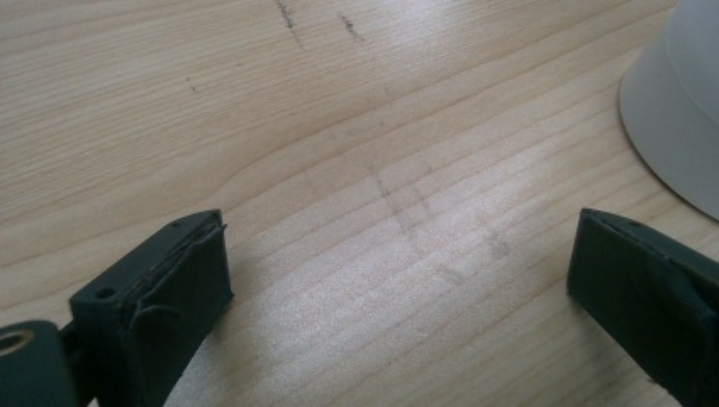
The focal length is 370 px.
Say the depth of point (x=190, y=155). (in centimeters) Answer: about 11.6 cm
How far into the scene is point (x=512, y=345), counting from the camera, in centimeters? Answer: about 9.1 cm
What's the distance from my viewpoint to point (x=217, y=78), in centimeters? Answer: about 13.2 cm
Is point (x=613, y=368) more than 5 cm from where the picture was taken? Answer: yes
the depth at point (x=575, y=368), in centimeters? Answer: about 8.8 cm
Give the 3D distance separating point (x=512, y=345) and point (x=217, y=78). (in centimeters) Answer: about 12.6 cm
